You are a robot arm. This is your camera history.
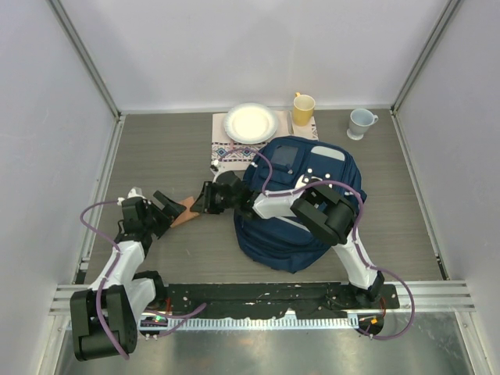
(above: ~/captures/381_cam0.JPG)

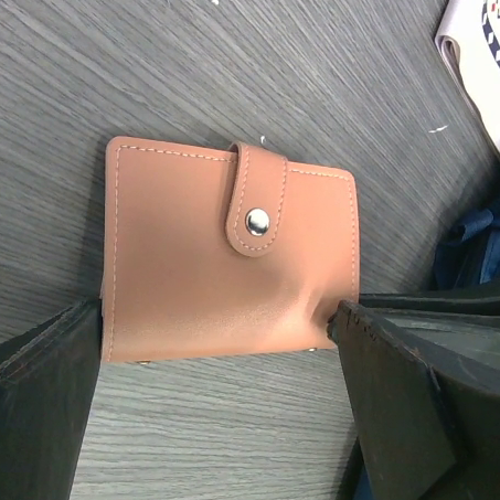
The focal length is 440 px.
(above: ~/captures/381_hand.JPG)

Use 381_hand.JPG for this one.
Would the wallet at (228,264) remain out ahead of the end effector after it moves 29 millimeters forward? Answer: Nope
